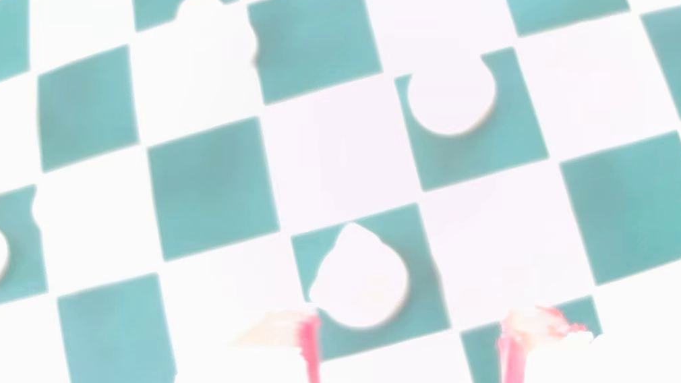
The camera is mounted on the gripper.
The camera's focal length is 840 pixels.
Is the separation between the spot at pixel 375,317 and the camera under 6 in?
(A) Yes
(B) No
B

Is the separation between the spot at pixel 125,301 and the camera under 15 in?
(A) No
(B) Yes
B

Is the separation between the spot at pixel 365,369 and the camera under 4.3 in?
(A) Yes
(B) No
B

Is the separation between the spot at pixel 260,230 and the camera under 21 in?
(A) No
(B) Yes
B

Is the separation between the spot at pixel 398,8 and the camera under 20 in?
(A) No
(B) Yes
B

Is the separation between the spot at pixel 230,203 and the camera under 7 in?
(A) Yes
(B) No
B

